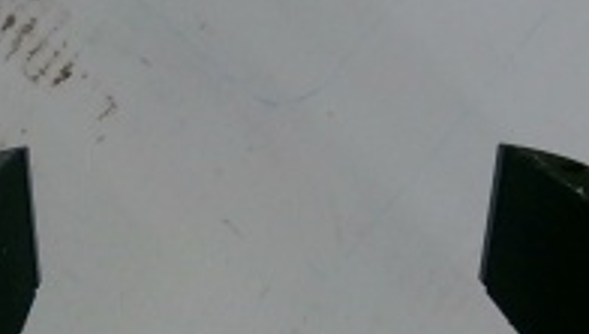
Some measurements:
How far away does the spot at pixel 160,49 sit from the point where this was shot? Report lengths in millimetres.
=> 371mm
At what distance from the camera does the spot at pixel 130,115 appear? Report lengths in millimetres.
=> 366mm
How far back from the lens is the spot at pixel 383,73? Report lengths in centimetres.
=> 38.9cm
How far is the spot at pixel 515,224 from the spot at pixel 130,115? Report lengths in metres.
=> 0.291m
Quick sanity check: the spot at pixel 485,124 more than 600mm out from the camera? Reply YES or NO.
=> NO
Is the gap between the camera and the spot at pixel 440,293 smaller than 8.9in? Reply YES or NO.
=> NO
